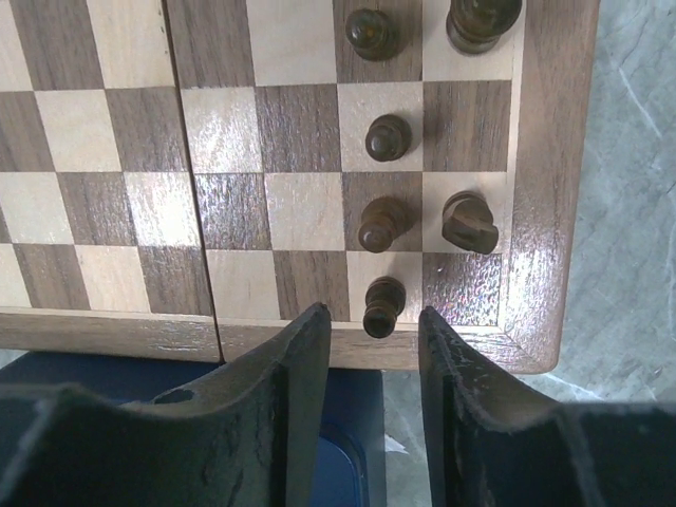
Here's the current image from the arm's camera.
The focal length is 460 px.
Is the separation between the board @ column 165, row 179 and the tool tip below 5 cm?
[A] Yes [B] No
Answer: B
